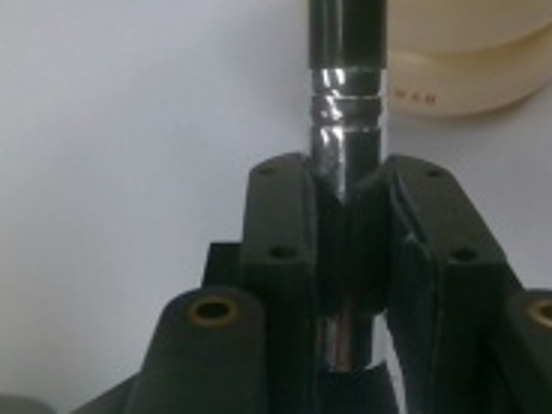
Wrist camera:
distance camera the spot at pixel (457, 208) ~8.3 centimetres
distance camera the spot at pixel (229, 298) ~7.1 centimetres
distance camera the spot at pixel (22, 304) ~22.2 centimetres
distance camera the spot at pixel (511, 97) ~21.3 centimetres
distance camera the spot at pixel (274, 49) ~25.7 centimetres
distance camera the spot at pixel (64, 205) ~23.8 centimetres
